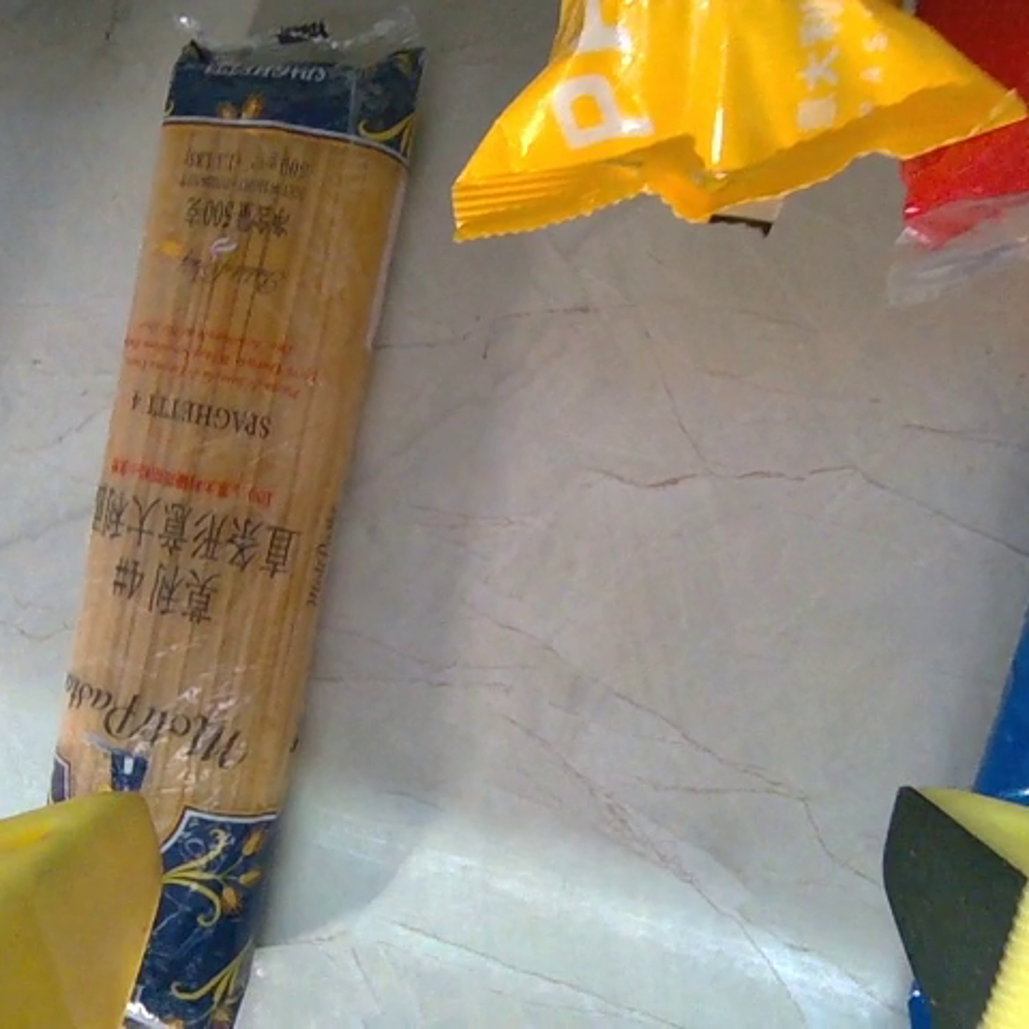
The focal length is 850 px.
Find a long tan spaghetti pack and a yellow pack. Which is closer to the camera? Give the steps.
Long tan spaghetti pack: pixel (288, 129), depth ≈ 23.1 cm
Yellow pack: pixel (712, 106), depth ≈ 12.9 cm
Depths: 12.9 < 23.1
Answer: yellow pack
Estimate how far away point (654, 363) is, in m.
0.23
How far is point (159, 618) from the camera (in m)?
0.24
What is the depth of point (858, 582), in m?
0.21
